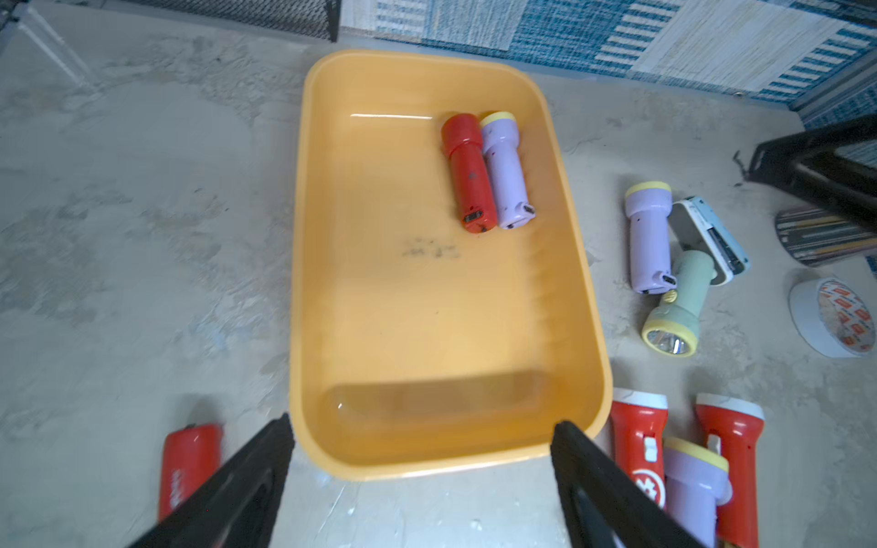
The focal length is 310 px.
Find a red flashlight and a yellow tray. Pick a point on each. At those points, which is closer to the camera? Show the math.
Red flashlight: at (461, 130), depth ~ 33.8 cm
Yellow tray: at (449, 349), depth ~ 30.1 cm
Depths: 30.1 < 33.8
Closer to the camera: yellow tray
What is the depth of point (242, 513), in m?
0.074
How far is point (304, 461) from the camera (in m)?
0.254
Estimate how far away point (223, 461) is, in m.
0.246
